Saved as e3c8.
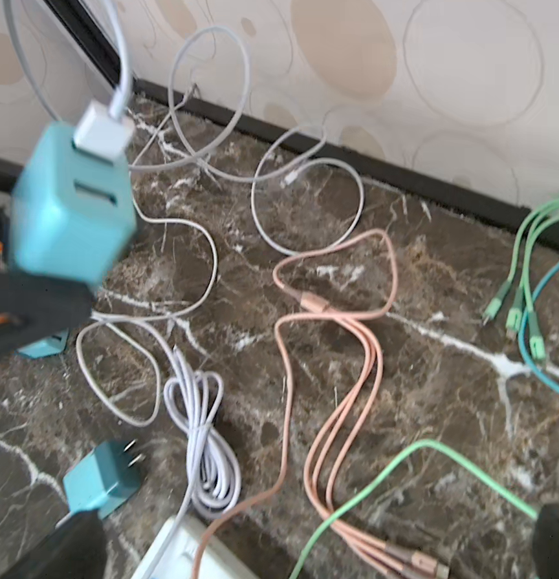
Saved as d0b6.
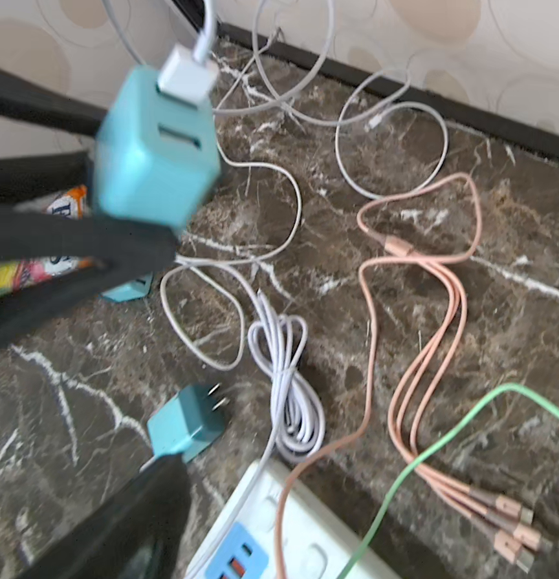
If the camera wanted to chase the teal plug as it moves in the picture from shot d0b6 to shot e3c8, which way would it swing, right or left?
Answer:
Left.
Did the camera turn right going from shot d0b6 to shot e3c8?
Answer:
Yes.
